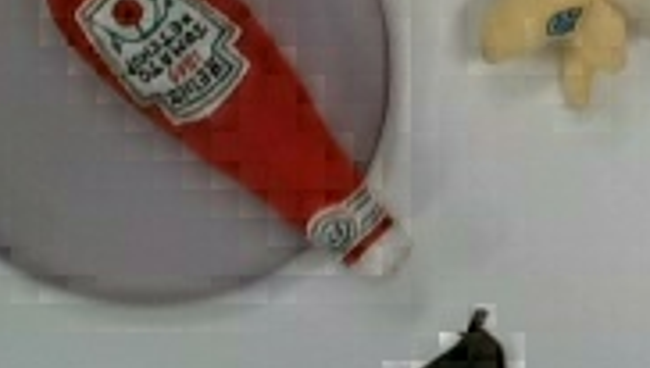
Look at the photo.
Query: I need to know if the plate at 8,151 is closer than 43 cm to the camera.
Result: No.
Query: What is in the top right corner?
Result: It's a pale yellow, lobed object with a small blue sticker, possibly a piece of ginger or toy fruit.
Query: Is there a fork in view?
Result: No, there isn't.
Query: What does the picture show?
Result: A red ketchup bottle lies across a round grey plate on a pale surface, with a yellowish lobed object and a dark object with a stem-like tip nearby.
